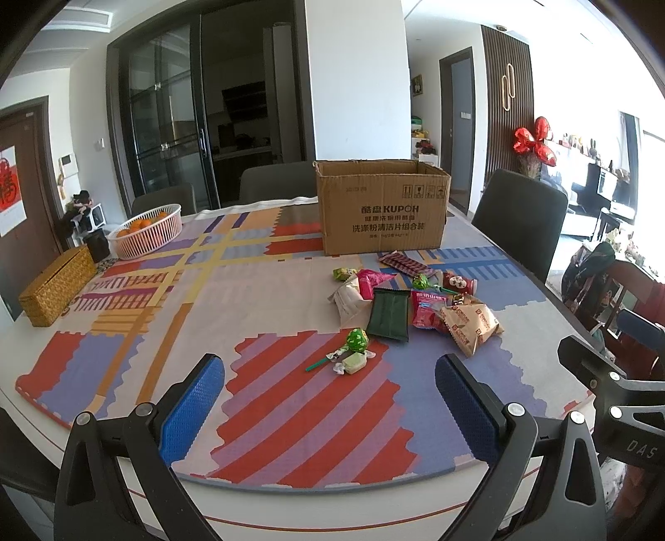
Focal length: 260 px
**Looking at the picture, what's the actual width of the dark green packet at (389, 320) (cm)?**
roughly 4.6 cm

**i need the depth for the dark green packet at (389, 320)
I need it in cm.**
Approximately 30.8 cm.

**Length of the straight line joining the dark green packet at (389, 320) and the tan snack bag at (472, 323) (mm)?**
103 mm

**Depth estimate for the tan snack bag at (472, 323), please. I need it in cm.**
About 25.8 cm from the camera.

